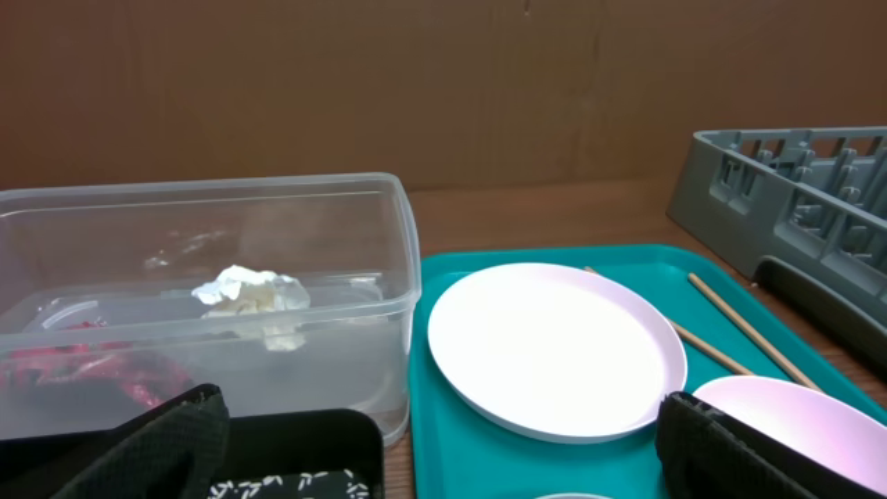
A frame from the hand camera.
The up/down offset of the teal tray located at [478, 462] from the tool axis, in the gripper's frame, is 158 millimetres down.
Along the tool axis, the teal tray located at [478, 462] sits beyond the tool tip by 113 millimetres.
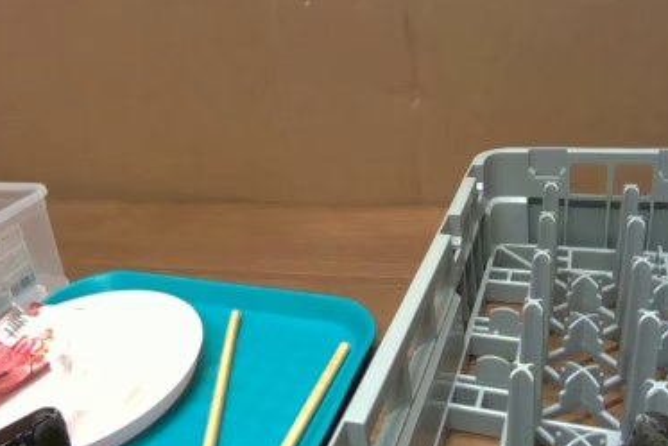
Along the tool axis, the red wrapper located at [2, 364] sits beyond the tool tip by 256 millimetres.
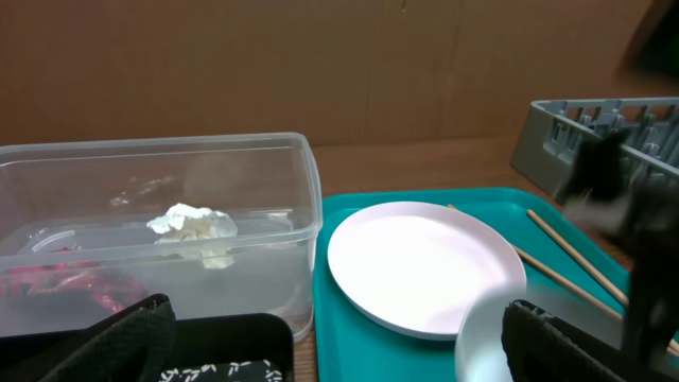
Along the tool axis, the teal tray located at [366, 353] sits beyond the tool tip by 113 millimetres.
